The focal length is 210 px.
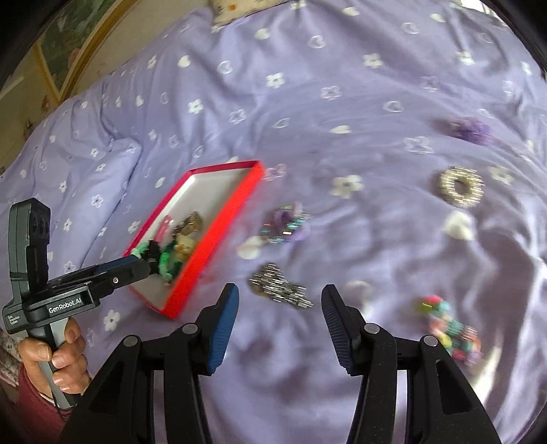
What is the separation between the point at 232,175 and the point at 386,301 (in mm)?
350

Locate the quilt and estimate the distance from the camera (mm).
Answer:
(342,85), 380 mm

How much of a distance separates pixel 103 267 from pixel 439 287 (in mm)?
343

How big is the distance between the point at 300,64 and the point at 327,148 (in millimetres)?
283

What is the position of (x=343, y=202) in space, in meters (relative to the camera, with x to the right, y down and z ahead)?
(0.079, -0.039, 0.242)

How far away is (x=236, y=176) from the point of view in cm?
39.1

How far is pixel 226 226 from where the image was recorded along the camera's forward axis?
29.8cm

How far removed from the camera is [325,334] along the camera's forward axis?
0.151m

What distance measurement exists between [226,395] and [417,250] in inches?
8.58

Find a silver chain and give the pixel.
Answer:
(279,285)

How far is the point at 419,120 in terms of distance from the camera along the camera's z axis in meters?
0.282

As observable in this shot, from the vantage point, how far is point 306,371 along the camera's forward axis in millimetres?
134

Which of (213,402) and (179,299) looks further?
(179,299)

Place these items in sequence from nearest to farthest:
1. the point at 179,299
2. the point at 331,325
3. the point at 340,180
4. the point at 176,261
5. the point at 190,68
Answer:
the point at 331,325 → the point at 179,299 → the point at 340,180 → the point at 176,261 → the point at 190,68

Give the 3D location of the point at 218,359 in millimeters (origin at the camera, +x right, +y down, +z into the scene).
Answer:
(-24, 51, 72)

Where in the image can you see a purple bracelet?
(285, 227)

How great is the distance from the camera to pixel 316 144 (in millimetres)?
336

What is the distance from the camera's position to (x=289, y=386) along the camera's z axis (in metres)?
0.129

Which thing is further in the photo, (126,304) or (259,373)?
(126,304)

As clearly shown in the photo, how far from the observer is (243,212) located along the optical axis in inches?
12.28

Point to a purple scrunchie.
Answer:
(470,130)
